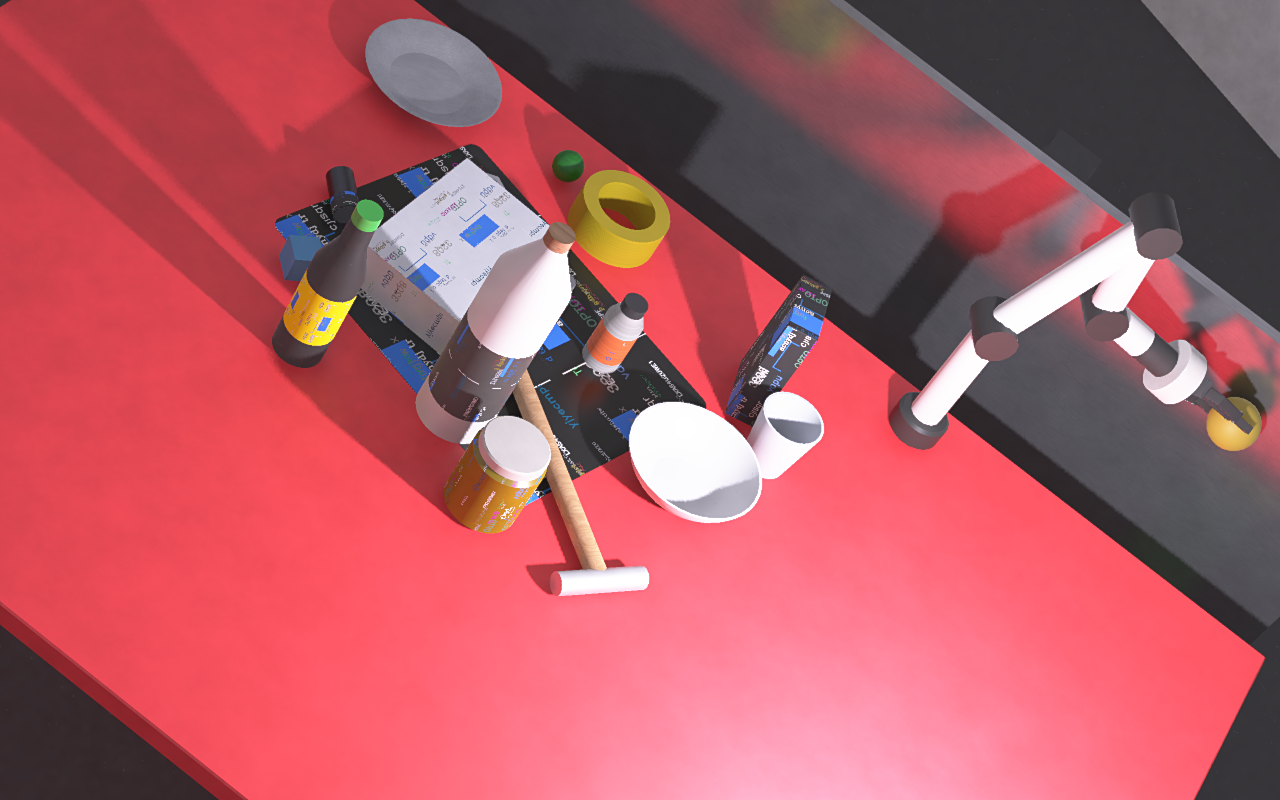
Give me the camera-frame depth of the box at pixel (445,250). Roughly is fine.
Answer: It's about 3.1 m away.
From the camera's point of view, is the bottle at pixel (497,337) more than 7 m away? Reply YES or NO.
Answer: NO.
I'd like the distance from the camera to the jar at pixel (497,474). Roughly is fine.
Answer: Maybe 2.9 m.
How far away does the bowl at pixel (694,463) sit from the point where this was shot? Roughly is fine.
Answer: It's 3.2 m away.
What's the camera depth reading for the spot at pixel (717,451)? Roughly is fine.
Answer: Approximately 3.2 m.
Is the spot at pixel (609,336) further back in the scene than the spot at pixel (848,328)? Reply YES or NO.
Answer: NO.
